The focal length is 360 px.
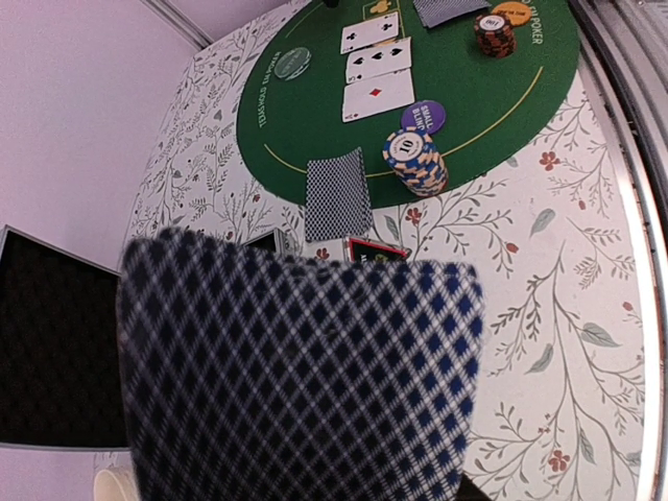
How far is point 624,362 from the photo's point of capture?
0.18 meters

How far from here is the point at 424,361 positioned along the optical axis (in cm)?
5.3

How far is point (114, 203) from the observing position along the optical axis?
0.56 m

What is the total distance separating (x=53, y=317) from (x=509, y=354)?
414mm

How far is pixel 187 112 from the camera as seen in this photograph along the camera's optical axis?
0.61m

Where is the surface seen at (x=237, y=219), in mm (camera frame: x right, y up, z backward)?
(-114, 32, -422)

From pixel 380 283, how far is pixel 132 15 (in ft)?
2.78

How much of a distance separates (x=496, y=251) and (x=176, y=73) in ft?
2.50

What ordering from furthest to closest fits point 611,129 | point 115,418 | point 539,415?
point 115,418 → point 611,129 → point 539,415

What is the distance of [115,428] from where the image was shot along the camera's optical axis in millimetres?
297

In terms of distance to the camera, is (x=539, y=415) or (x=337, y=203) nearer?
(x=539, y=415)

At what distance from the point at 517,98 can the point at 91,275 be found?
1.591ft

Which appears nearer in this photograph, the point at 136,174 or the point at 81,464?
the point at 81,464

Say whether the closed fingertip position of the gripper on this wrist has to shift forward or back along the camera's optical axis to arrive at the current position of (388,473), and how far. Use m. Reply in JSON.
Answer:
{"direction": "back", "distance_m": 0.041}

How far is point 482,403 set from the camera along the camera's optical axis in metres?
0.23

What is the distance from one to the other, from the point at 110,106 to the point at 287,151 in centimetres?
41.9

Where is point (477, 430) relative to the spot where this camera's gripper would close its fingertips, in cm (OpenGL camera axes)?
(10.7, -8.3, -12.8)

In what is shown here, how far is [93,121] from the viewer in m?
0.52

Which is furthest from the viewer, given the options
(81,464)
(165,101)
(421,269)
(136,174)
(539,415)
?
(165,101)

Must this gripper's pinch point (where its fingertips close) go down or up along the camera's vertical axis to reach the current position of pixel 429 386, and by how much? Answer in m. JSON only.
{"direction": "up", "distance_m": 0.029}

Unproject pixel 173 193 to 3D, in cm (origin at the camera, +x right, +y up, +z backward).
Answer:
(-25.1, 8.3, -52.6)

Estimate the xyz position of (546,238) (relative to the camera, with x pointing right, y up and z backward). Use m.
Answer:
(0.167, 0.006, -0.242)

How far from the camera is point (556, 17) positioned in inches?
11.37

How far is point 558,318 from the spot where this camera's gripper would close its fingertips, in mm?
208

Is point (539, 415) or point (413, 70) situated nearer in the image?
point (539, 415)

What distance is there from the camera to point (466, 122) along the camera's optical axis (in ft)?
1.01

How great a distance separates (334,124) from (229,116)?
0.22 m
